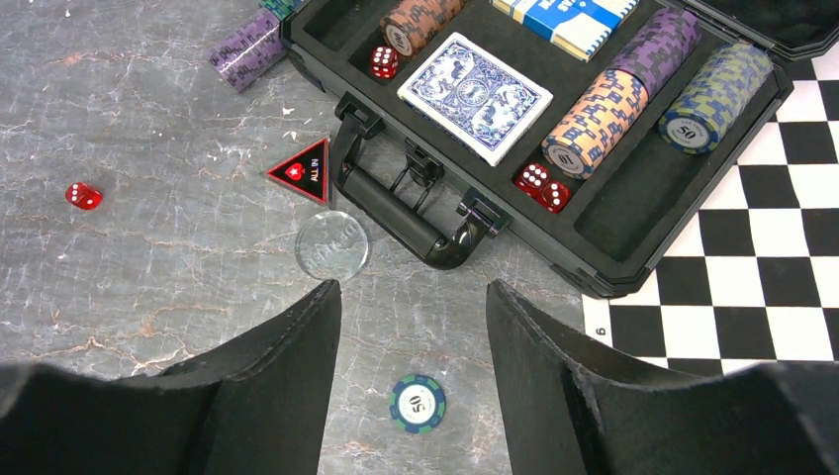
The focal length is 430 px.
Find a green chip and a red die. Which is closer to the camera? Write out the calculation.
Green chip: pixel (417, 403), depth ~ 30.7 cm
Red die: pixel (83, 195), depth ~ 35.6 cm
Comparison: 30.7 < 35.6
Closer: green chip
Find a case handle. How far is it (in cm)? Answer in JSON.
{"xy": [401, 203], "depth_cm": 32.5}
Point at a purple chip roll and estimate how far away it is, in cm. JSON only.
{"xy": [247, 47], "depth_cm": 35.7}
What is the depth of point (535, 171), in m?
0.295
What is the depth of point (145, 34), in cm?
41.5
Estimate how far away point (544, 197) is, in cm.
29.2
